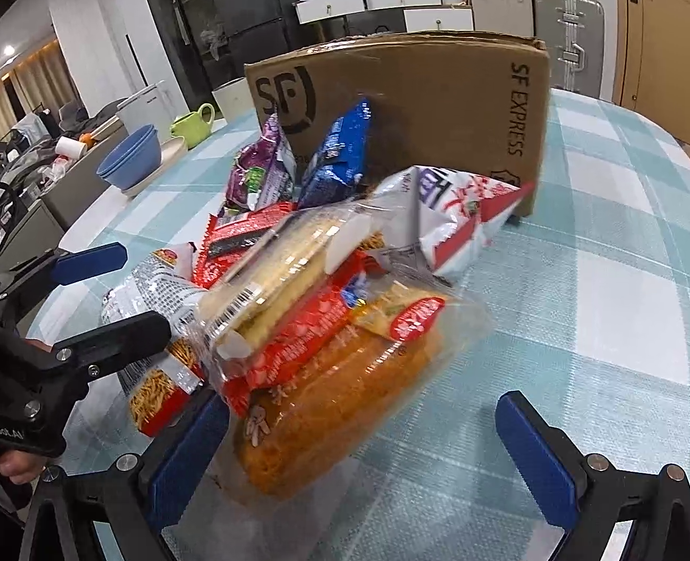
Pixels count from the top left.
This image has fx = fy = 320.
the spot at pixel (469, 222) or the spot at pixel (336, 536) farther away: spot at pixel (469, 222)
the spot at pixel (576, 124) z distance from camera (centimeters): 29
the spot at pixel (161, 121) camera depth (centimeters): 83
